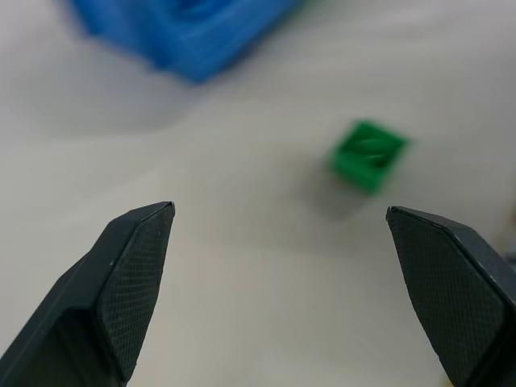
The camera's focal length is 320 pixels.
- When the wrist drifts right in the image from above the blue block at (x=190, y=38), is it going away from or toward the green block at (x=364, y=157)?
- toward
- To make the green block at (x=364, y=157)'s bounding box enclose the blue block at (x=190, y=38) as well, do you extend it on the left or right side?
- left
